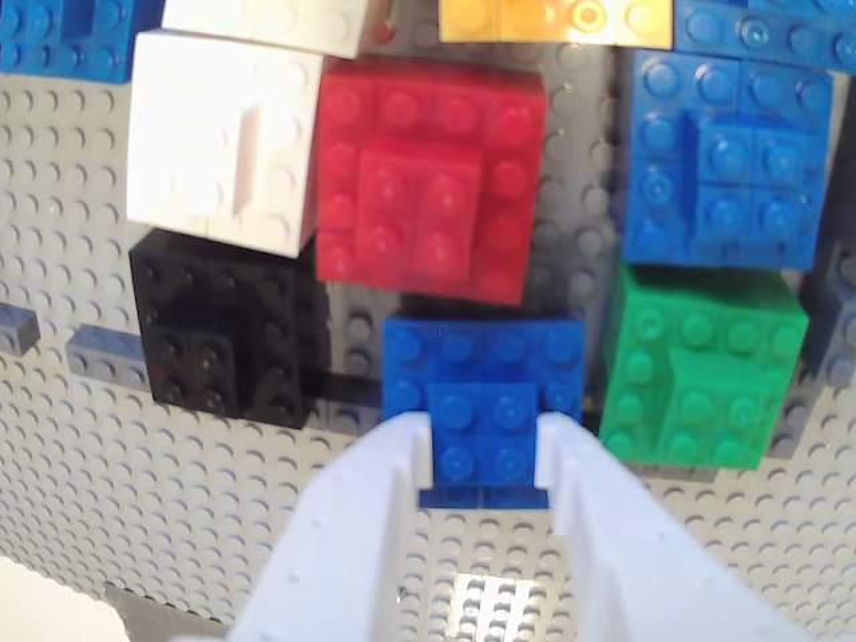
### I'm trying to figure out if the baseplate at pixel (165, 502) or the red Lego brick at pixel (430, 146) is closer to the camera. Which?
the red Lego brick

